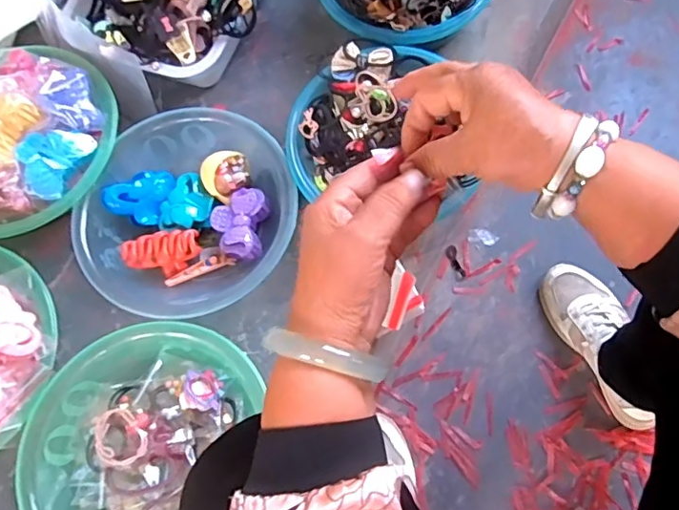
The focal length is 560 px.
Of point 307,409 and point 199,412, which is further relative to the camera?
point 199,412

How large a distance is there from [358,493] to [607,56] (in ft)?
2.95

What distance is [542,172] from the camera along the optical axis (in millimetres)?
286

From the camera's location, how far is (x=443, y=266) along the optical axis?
827mm

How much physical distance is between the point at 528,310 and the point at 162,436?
502 mm

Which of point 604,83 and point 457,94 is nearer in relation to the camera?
point 457,94

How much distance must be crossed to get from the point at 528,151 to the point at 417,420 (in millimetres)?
571

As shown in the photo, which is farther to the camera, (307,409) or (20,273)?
(20,273)

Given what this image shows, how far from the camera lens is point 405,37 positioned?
0.64m

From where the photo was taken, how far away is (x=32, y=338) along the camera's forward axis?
61.2cm

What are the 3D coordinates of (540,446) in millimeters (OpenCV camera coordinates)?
(277, 262, 738)

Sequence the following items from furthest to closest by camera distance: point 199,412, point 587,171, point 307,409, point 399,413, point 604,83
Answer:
1. point 604,83
2. point 399,413
3. point 199,412
4. point 307,409
5. point 587,171

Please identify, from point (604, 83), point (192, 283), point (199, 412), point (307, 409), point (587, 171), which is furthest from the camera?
point (604, 83)

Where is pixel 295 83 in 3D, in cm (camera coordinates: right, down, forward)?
(-5.5, -22.9, 75.2)

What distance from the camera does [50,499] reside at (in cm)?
60.1

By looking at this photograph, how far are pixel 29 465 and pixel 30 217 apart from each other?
0.856 ft

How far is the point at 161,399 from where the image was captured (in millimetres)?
649

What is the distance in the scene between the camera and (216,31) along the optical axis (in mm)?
679

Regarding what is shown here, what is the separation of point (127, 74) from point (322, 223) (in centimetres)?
48.5

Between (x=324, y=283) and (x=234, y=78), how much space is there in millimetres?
532

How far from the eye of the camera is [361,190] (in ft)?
1.15

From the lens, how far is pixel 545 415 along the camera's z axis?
2.446 ft

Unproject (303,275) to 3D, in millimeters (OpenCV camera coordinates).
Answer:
(-18, 11, 324)
